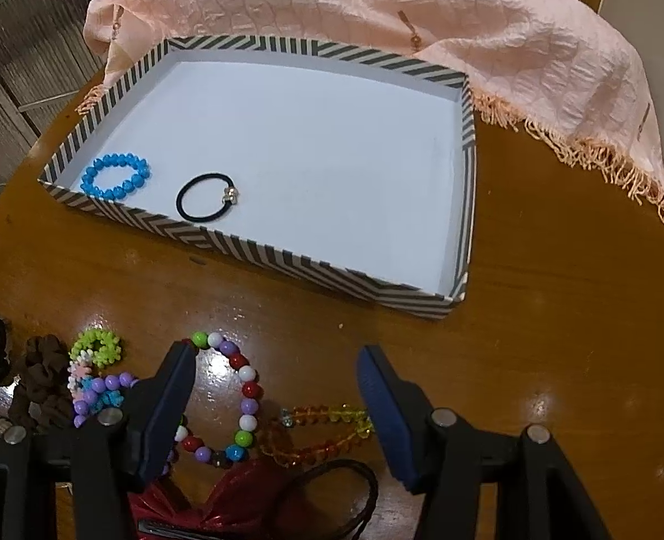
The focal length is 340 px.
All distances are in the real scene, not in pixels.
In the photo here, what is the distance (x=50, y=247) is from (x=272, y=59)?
0.28 meters

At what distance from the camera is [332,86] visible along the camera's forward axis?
0.29 metres

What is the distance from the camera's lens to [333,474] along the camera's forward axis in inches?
6.24

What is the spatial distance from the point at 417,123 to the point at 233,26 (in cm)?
24.7

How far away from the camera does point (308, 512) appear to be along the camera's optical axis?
148 millimetres

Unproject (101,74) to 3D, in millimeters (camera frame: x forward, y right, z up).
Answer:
(345, -317, 285)

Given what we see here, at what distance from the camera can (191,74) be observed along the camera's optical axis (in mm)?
306

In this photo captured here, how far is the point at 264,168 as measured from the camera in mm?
245

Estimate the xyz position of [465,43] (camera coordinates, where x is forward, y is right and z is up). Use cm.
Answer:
(28.4, 15.3, 23.4)

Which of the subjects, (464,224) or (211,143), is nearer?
(464,224)

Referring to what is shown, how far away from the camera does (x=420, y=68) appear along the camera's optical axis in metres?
0.27

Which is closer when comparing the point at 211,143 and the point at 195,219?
the point at 195,219

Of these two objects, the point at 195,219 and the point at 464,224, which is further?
the point at 195,219

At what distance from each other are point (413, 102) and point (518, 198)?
0.13 m

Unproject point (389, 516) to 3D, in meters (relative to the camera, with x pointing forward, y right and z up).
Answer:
(0.148, 0.037, -0.133)

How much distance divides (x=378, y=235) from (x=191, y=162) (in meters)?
0.16

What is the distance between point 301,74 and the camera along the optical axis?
0.983 ft

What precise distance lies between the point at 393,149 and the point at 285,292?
0.473ft

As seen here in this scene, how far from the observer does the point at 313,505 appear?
0.15 meters

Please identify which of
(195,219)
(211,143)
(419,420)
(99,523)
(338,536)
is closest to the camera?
(99,523)

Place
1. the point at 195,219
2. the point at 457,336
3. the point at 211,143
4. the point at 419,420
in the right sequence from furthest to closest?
the point at 211,143 > the point at 195,219 > the point at 457,336 > the point at 419,420

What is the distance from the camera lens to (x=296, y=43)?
0.28 metres

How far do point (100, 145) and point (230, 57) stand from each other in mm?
169
